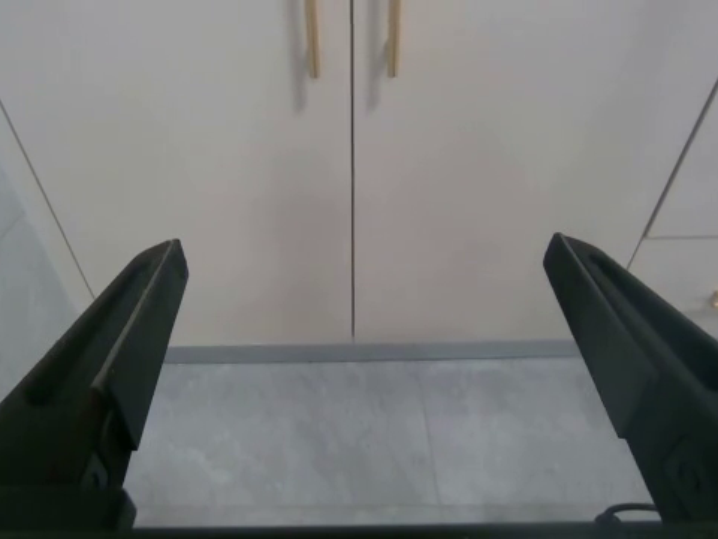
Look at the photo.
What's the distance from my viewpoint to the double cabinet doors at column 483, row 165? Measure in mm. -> 619 millimetres
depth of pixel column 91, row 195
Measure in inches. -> 24.4 inches
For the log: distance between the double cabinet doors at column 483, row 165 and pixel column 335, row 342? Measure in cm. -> 39.2 centimetres
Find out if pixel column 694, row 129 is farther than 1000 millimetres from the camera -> no
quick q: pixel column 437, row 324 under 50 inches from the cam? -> yes
